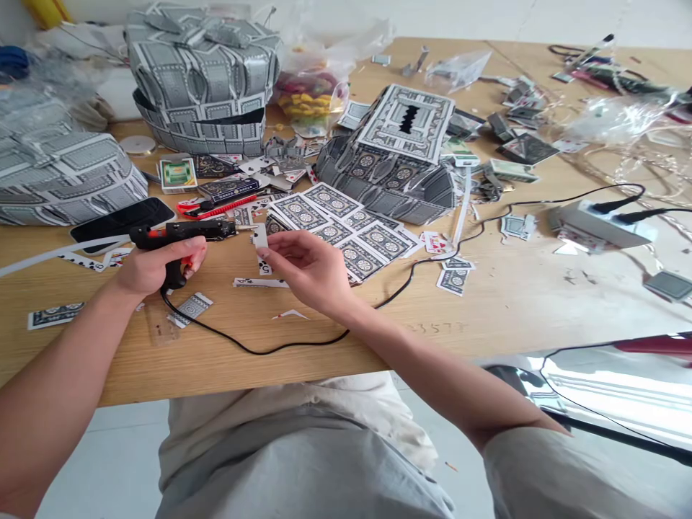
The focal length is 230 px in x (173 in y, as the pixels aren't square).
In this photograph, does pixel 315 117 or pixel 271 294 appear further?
pixel 315 117

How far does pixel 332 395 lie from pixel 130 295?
362mm

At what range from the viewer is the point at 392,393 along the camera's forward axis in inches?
18.34

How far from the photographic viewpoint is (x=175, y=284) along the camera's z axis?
0.724ft

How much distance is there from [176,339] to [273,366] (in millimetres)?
132

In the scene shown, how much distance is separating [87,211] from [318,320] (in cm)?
39.9

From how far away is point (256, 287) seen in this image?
30.3 cm

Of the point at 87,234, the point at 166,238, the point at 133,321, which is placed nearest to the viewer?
the point at 166,238

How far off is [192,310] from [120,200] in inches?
10.03

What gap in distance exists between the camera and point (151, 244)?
17.2 centimetres

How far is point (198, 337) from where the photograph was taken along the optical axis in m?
0.25

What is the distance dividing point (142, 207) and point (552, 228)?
76.4 cm

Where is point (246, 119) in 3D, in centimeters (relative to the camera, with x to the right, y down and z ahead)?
(-20.4, -39.9, 43.8)

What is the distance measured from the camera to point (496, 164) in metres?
0.61

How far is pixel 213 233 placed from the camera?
0.20 m

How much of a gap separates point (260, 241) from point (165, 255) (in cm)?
10.4

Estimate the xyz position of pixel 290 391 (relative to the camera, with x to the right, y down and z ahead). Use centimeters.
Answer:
(-8.8, 28.4, 35.7)

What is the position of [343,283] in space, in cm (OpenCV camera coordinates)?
(-0.4, 3.4, 25.4)

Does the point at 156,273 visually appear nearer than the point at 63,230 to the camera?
Yes

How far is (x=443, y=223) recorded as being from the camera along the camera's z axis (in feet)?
1.63

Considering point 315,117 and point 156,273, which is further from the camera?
point 315,117

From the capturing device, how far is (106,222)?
0.873 feet

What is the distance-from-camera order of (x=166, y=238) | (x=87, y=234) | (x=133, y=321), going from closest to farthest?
1. (x=166, y=238)
2. (x=133, y=321)
3. (x=87, y=234)
